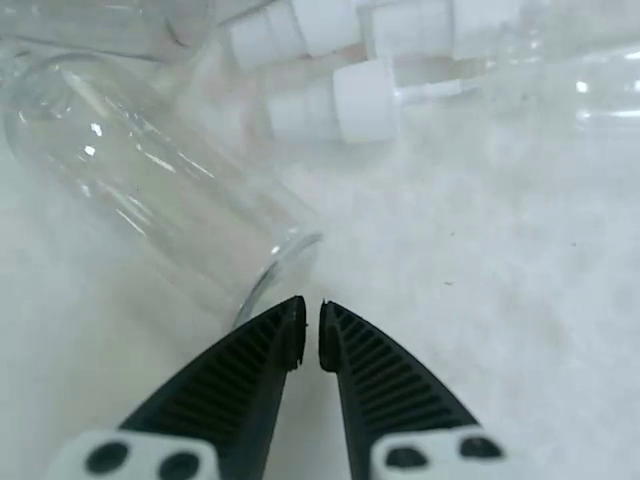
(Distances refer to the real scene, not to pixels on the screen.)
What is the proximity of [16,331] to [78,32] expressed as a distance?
10.4 centimetres

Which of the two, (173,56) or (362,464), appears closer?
(362,464)

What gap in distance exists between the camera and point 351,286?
5.42 inches

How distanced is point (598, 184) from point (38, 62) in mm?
186

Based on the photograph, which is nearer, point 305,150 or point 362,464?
point 362,464

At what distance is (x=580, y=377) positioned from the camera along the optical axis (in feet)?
0.415

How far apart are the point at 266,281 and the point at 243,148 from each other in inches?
1.73

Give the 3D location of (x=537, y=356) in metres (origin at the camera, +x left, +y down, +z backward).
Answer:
(-0.060, 0.033, -0.129)

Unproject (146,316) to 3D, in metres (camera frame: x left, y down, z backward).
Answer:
(0.060, 0.025, -0.149)

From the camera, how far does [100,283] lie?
152 mm

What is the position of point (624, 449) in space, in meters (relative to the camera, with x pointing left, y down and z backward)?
(-0.081, 0.057, -0.122)

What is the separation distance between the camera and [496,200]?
13.3 centimetres

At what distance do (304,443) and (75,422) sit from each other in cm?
7.7

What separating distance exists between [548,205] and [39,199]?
0.544 ft

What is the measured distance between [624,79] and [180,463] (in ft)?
0.484

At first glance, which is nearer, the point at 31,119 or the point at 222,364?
the point at 222,364

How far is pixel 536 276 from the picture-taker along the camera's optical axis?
13.1 centimetres

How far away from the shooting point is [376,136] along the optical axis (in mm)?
129

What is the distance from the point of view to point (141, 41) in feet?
0.505

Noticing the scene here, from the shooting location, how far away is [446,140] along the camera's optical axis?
0.136m

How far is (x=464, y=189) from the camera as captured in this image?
5.31 inches
